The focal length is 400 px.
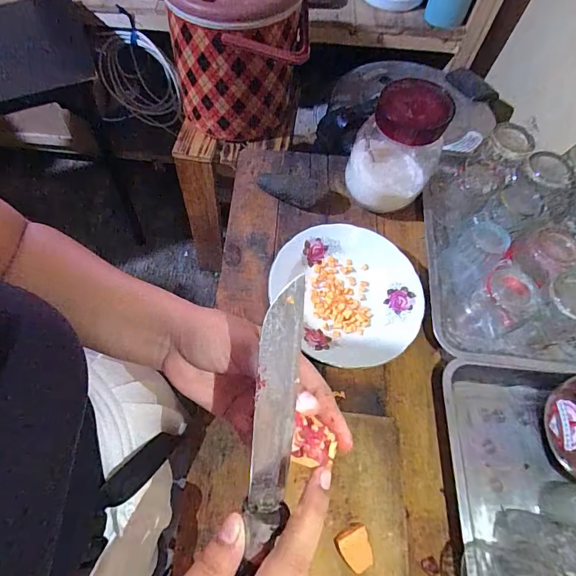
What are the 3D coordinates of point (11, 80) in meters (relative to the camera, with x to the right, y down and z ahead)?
(-0.827, -0.621, 1.074)

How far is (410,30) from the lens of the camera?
1.04 m

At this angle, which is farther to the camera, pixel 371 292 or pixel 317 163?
pixel 317 163

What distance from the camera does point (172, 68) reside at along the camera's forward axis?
1.06m

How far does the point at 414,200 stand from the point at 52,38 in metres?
1.10

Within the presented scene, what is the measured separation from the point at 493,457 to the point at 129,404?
46.6 cm

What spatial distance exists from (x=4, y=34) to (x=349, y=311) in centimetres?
120.6

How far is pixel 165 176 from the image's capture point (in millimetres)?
1505

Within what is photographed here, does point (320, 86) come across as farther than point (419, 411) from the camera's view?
Yes

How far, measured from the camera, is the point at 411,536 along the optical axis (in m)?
0.53

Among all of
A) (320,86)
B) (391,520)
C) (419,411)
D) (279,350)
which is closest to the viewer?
(279,350)

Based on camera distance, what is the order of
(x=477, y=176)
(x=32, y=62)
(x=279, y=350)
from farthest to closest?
1. (x=32, y=62)
2. (x=477, y=176)
3. (x=279, y=350)

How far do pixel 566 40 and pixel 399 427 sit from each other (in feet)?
3.13

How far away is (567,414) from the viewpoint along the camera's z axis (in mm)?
533

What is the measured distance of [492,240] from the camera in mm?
607

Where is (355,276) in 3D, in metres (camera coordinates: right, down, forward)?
(0.105, -0.022, 0.654)

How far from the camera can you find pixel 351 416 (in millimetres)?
560

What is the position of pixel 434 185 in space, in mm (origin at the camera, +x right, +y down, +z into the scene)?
(268, -194, 755)

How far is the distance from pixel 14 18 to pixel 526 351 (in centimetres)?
140.2

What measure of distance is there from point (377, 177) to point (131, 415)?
0.50 m

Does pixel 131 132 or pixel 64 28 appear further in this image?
pixel 131 132

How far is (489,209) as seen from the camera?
606 millimetres

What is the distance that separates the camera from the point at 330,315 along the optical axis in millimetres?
617
